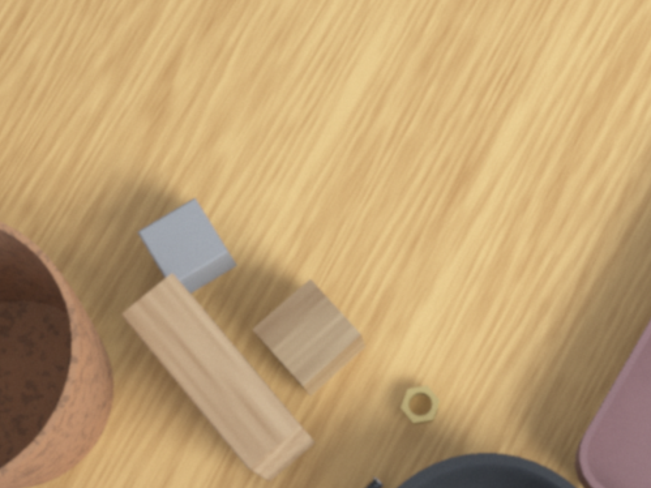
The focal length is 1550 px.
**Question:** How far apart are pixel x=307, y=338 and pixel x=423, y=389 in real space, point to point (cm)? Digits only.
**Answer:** 4.9

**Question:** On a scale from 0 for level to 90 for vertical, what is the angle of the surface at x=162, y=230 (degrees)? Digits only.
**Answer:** 0

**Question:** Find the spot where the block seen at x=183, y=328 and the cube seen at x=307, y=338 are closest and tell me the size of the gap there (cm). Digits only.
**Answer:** 0.9

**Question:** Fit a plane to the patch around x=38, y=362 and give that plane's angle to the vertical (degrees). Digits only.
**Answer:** 90

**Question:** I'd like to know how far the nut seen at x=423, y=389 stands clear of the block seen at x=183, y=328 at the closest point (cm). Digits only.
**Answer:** 3.4

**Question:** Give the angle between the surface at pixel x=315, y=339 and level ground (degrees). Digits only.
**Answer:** 0

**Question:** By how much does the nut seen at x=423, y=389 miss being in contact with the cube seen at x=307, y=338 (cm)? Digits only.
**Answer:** 2.3

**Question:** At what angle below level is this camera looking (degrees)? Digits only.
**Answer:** 76

